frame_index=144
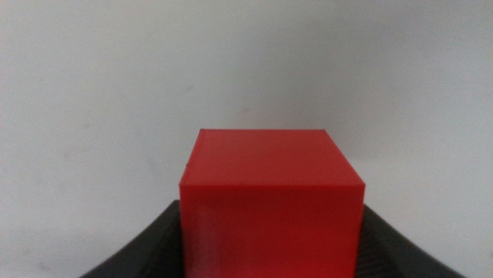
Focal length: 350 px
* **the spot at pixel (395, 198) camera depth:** 0.178 meters
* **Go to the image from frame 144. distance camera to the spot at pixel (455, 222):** 0.179 meters
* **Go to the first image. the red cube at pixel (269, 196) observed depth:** 0.099 meters
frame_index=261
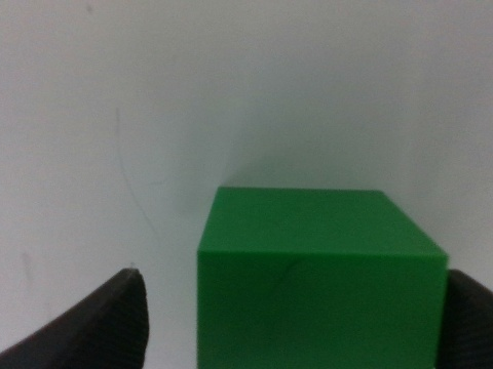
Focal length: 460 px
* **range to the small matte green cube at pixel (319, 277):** 0.094 meters
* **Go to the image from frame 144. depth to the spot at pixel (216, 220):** 0.101 meters
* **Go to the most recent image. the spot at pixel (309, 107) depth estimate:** 0.132 meters
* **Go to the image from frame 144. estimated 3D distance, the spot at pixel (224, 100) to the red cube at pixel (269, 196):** 0.084 meters
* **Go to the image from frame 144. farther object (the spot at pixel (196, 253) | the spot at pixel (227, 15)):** the spot at pixel (227, 15)
